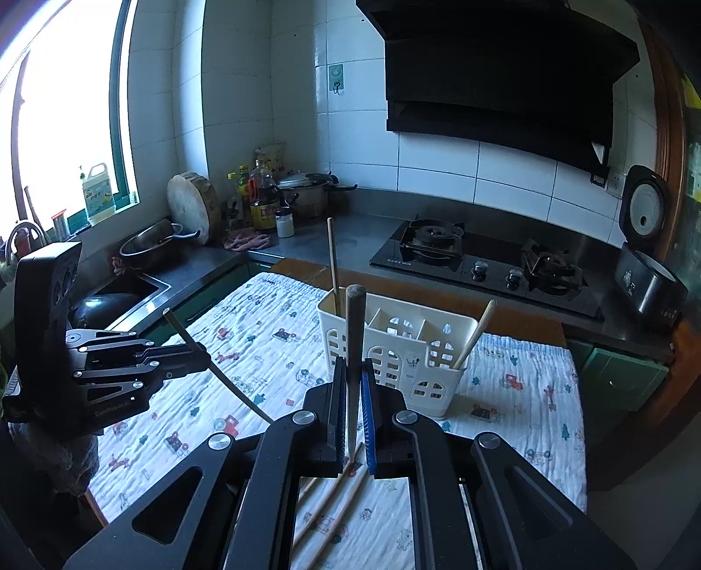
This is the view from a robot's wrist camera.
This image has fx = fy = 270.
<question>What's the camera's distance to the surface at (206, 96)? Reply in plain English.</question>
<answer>In this image, the depth of the surface at (206, 96) is roughly 73.8 centimeters.</answer>
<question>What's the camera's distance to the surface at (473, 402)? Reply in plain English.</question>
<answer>In this image, the depth of the surface at (473, 402) is roughly 35.9 centimeters.</answer>
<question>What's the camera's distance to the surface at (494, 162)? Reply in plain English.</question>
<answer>In this image, the depth of the surface at (494, 162) is roughly 83.2 centimeters.</answer>
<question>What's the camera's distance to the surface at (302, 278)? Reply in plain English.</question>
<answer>In this image, the depth of the surface at (302, 278) is roughly 68.3 centimeters.</answer>
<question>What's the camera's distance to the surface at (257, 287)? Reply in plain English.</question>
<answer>In this image, the depth of the surface at (257, 287) is roughly 65.1 centimeters.</answer>
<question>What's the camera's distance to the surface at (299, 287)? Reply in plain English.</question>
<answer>In this image, the depth of the surface at (299, 287) is roughly 64.2 centimeters.</answer>
